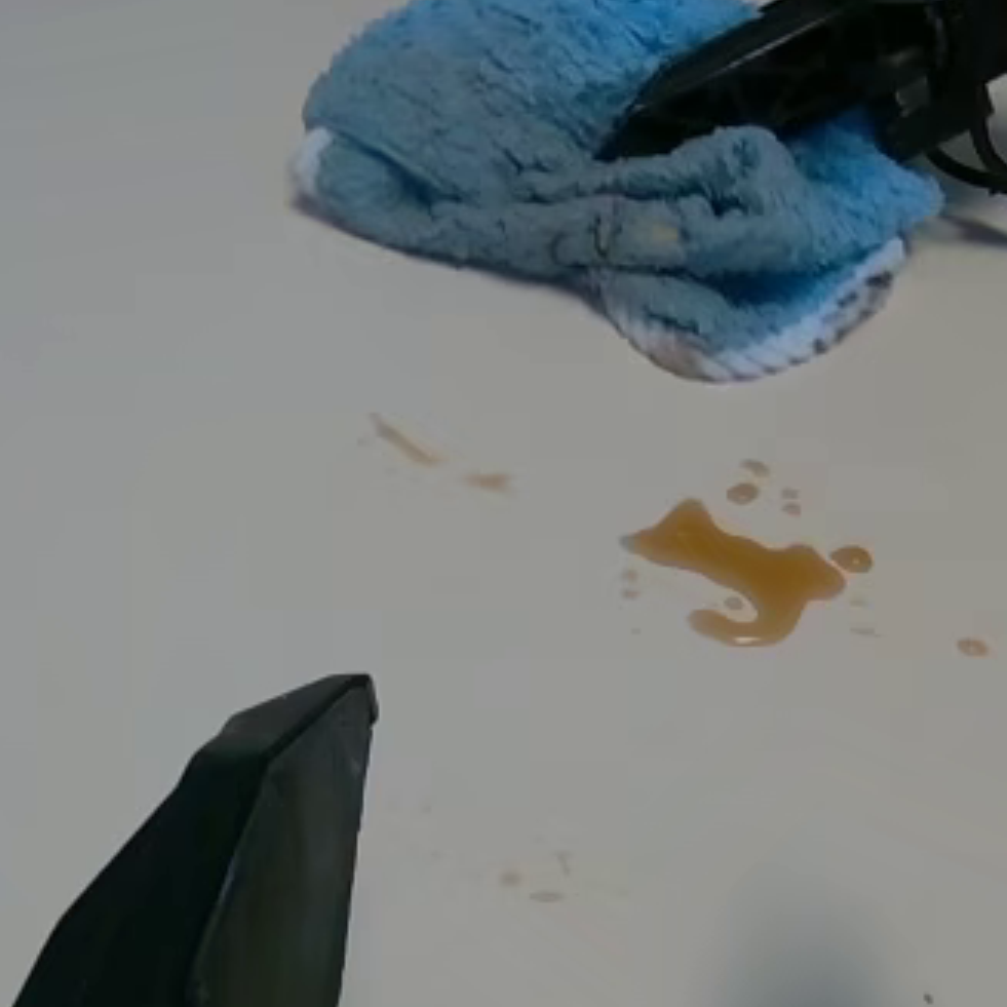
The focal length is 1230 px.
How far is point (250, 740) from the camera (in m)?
0.10
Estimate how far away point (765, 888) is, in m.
0.18
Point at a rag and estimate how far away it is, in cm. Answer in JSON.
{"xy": [734, 250], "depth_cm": 28.1}
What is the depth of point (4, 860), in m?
0.17
